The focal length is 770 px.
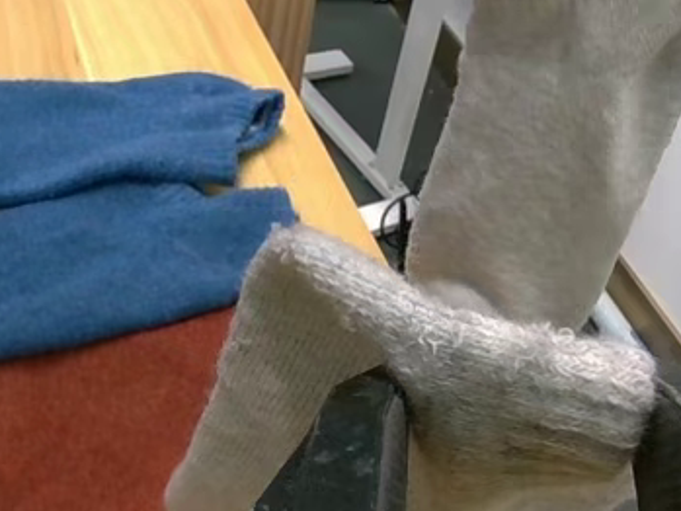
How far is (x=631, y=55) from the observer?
0.229 m

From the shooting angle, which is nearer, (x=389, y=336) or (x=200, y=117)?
(x=389, y=336)

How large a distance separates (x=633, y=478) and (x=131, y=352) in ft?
0.739

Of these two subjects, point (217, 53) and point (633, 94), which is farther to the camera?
point (217, 53)

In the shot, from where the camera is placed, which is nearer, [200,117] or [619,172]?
[619,172]

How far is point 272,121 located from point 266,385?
0.946 feet

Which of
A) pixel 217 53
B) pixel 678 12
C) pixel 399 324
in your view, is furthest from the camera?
pixel 217 53

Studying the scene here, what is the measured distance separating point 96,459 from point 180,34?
0.285 meters

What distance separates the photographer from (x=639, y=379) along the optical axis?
8.2 cm

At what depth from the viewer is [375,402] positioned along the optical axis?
0.271ft

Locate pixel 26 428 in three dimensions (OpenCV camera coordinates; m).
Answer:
(-0.097, 0.055, 0.253)

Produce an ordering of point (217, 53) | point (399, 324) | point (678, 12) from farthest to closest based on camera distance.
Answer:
point (217, 53), point (678, 12), point (399, 324)

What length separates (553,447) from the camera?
3.45 inches

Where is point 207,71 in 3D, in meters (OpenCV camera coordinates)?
(-0.070, -0.100, 0.439)

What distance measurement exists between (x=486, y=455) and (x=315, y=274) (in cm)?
3.3

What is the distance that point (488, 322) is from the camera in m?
0.091

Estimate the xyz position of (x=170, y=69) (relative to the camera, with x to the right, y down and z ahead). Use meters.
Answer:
(-0.089, -0.100, 0.435)

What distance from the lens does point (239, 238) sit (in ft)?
1.089

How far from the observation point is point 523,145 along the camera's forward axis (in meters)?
0.257

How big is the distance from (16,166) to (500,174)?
210mm

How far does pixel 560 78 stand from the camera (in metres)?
0.242

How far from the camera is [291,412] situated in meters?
0.127
